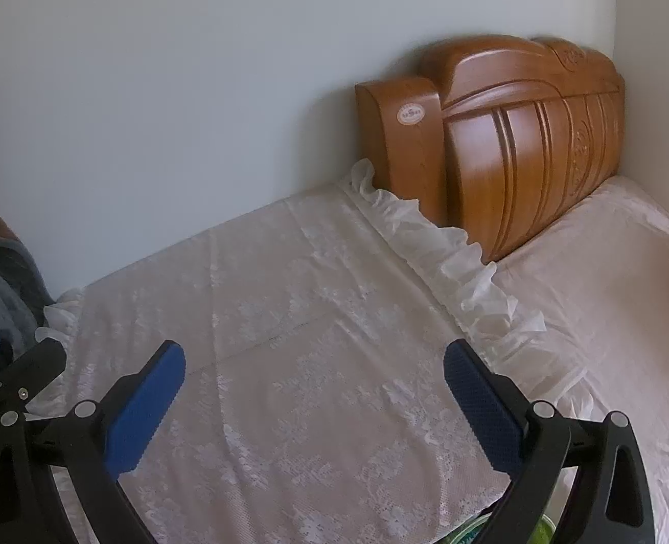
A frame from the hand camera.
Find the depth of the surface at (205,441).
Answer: It's roughly 0.296 m from the lens.
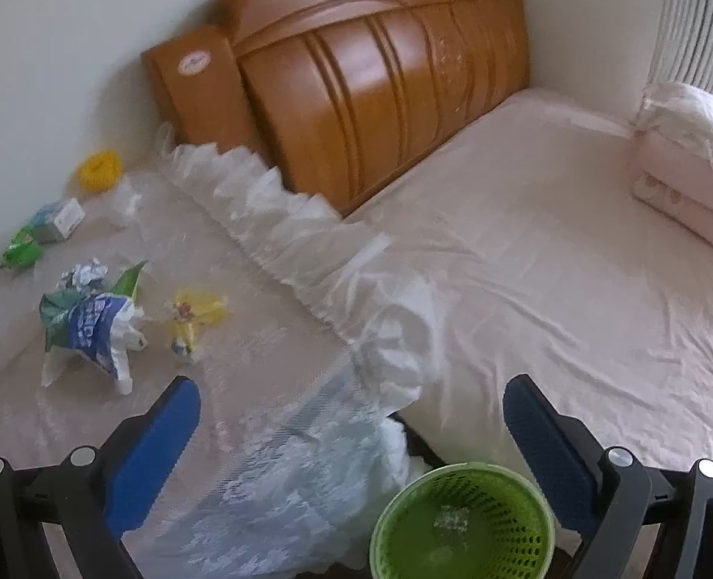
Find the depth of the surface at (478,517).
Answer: It's roughly 0.601 m from the lens.
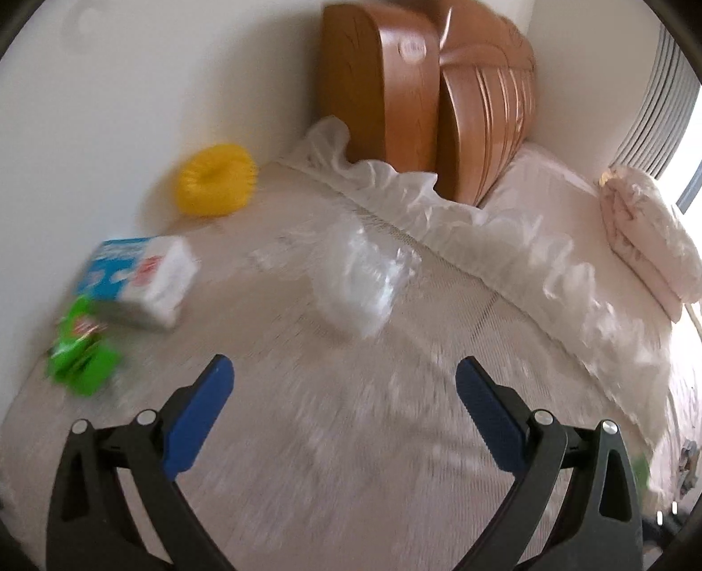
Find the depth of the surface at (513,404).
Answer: It's roughly 0.073 m from the lens.
